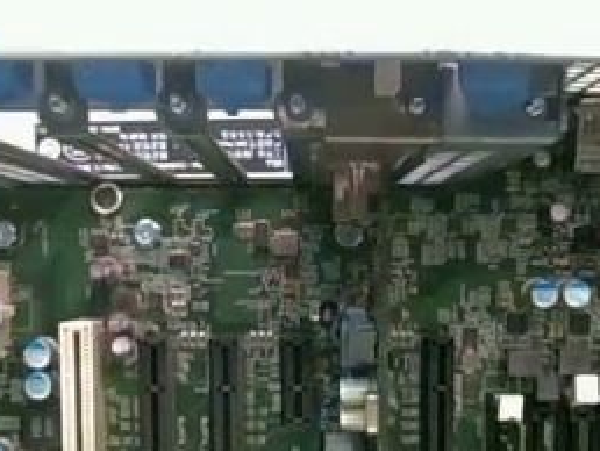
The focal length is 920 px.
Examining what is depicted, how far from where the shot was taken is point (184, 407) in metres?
0.266

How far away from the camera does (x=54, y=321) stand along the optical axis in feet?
0.876

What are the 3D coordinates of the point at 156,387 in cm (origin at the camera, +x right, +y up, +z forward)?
(-4.0, -4.6, 25.6)

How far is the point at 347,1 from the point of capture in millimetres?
119

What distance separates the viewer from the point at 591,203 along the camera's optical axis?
0.265 metres

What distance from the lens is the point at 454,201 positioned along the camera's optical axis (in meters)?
0.267

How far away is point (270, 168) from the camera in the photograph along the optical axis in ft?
0.780

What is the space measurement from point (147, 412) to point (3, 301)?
5.1 cm

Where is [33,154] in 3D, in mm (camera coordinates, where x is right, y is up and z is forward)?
(-57, 15, 202)

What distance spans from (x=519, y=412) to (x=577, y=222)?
0.060 m

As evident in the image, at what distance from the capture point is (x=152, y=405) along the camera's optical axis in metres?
0.257

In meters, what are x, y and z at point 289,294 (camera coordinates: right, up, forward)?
(-0.003, -0.020, 0.267)

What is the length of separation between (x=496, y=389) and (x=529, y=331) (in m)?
0.020

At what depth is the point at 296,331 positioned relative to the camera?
0.266 metres

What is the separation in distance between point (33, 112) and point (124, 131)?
1.6cm

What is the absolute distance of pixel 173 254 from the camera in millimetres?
267
